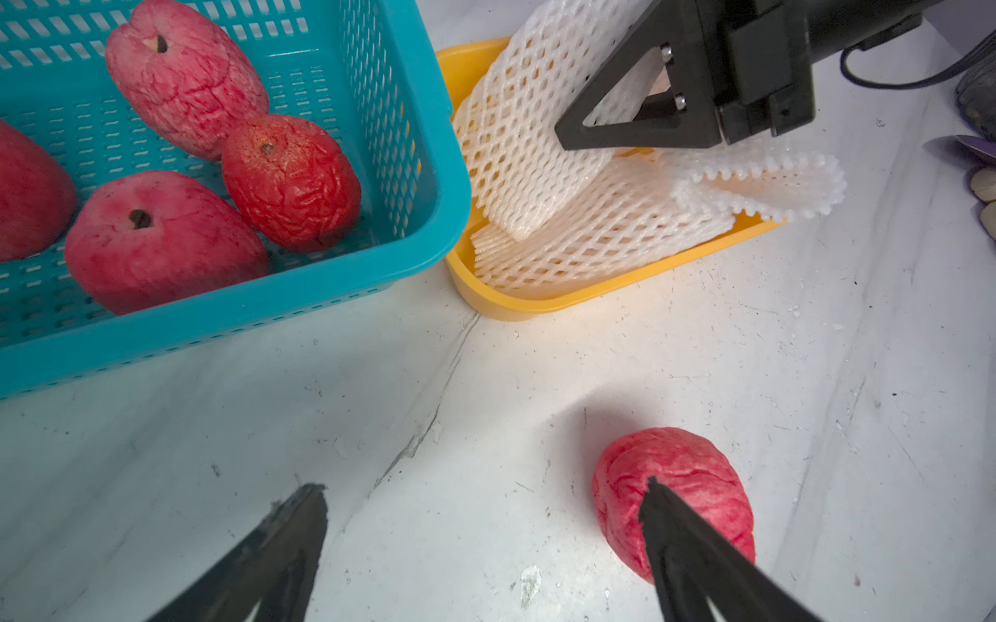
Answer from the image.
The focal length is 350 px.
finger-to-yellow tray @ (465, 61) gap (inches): 9
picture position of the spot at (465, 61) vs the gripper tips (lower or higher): higher
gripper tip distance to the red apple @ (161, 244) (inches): 7
